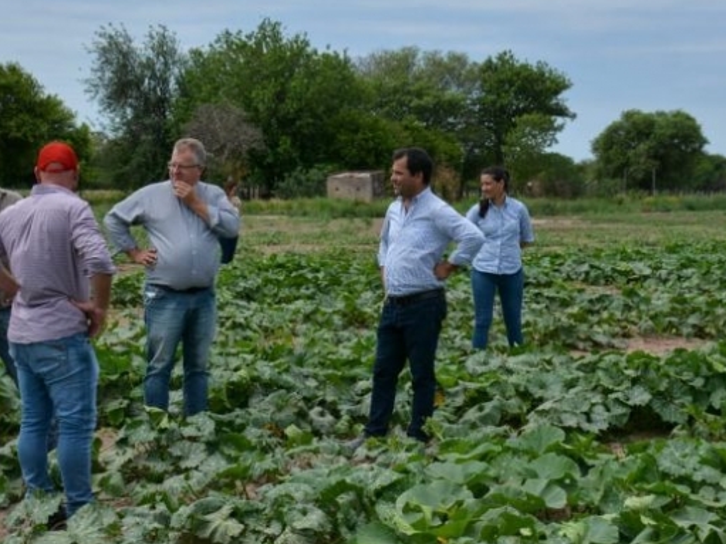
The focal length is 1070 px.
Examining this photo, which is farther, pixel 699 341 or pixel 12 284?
pixel 699 341

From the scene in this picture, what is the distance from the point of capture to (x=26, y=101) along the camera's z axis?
5689cm

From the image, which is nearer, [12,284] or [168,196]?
[12,284]

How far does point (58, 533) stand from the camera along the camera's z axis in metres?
4.08

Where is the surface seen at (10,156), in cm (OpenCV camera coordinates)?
(-1837, -600, 5619)

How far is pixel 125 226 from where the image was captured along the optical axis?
576 cm

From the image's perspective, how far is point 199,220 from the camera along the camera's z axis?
18.7ft

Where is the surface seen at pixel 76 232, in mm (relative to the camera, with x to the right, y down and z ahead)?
(-1168, -162, 4379)

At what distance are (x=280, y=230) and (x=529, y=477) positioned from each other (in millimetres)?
26559

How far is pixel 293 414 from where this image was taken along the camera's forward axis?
631cm

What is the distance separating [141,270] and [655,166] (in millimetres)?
65172

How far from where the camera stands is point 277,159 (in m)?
59.1

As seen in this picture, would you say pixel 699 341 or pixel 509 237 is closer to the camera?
pixel 509 237

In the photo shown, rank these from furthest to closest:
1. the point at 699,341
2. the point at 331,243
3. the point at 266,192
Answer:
the point at 266,192
the point at 331,243
the point at 699,341

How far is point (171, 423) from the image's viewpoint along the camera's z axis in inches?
217

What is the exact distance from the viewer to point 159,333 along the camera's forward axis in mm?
5675

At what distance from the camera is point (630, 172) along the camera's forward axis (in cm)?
7776

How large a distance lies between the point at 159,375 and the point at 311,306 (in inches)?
223

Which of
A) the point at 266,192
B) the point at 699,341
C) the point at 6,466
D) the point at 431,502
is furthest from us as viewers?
the point at 266,192

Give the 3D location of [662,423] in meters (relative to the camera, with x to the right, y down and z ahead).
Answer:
(1.83, 0.93, 6.48)

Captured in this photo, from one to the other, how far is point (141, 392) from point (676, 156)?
252 feet

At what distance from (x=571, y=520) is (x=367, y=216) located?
116 feet

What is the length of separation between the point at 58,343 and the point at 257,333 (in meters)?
5.68
